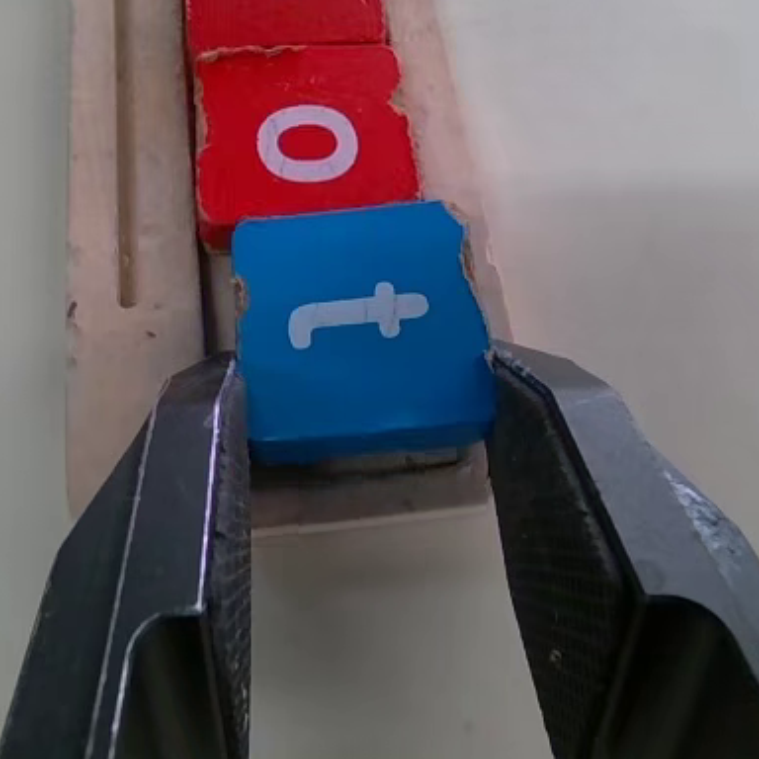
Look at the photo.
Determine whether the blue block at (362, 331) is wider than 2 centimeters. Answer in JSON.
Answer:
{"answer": true}
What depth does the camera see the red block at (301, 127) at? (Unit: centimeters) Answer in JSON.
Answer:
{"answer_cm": 11.6}
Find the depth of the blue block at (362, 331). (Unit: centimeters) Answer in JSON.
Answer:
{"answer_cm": 9.6}
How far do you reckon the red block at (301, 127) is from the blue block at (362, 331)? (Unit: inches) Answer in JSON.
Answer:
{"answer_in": 1.4}
